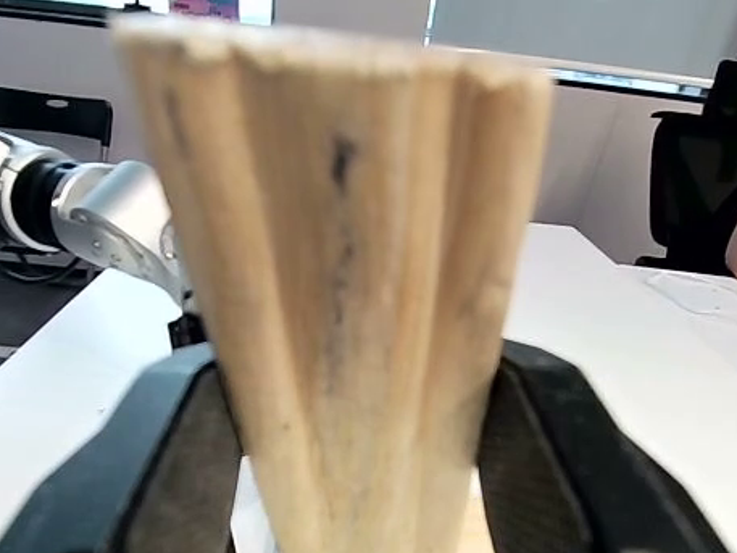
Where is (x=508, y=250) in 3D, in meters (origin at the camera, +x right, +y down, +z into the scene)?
(0.019, -0.003, 0.069)

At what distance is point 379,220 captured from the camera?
0.208 ft

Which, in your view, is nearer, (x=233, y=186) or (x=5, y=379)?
(x=233, y=186)

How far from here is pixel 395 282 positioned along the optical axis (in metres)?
0.07

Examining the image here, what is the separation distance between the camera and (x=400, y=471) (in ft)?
0.26

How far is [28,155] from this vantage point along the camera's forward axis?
31.4 cm

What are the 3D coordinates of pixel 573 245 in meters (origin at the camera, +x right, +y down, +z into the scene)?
(0.337, -0.048, 0.841)

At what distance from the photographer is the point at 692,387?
19.13 inches

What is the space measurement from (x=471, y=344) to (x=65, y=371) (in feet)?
1.34

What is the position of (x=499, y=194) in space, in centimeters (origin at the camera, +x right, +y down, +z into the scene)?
(1.7, -1.0, 6.6)

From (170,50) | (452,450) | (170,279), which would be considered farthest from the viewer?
(170,279)

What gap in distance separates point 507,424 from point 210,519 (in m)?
0.04

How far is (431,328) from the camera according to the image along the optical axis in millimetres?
70

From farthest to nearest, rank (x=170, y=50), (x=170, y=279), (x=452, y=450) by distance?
1. (x=170, y=279)
2. (x=452, y=450)
3. (x=170, y=50)

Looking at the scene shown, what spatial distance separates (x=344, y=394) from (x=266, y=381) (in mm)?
12

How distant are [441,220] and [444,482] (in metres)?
0.05

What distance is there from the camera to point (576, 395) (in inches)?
2.62

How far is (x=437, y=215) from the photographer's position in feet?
0.21

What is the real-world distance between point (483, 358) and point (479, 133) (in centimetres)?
3.2

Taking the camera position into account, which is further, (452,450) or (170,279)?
(170,279)

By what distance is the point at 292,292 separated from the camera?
0.07m

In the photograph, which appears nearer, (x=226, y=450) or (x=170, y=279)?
(x=226, y=450)
